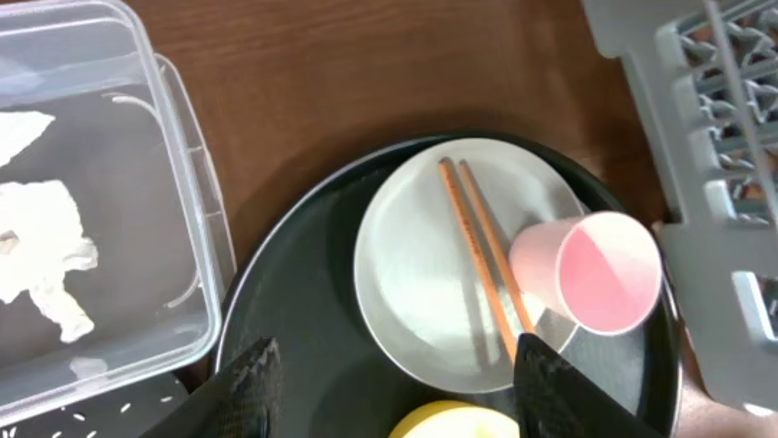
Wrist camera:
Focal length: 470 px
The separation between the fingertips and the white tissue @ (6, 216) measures 285 mm.
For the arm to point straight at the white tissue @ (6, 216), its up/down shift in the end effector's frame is 55 mm down.
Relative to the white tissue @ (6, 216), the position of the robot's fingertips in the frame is lower.
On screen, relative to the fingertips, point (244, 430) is lower.
